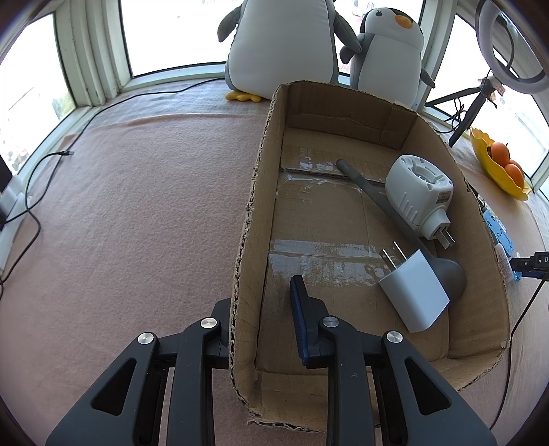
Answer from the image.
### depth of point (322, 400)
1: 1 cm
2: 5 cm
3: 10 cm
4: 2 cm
3

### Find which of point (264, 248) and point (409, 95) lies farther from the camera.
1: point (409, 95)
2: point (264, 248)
1

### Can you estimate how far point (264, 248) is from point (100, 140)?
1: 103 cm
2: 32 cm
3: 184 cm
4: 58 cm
2

